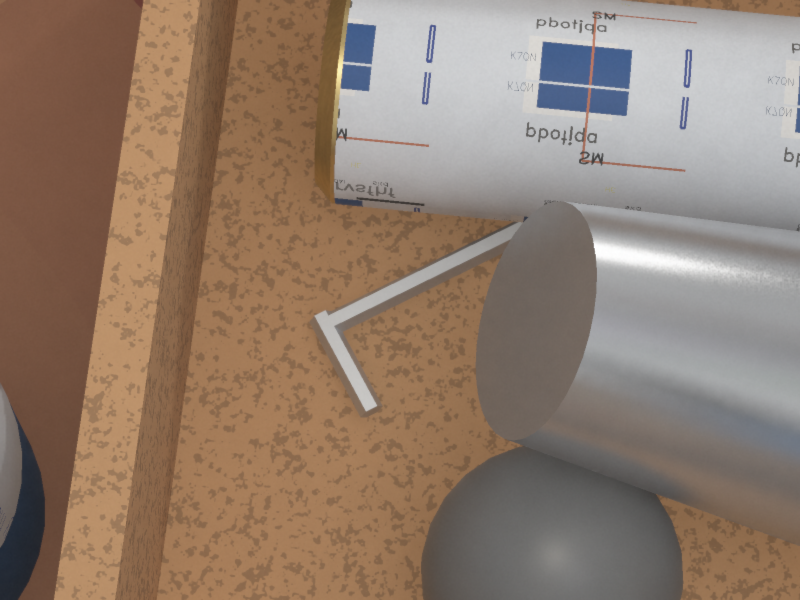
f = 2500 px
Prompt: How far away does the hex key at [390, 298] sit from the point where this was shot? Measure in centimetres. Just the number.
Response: 58.9

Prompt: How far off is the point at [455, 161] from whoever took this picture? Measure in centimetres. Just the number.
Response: 55.8

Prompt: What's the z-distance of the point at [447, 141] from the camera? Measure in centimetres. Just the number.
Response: 55.5

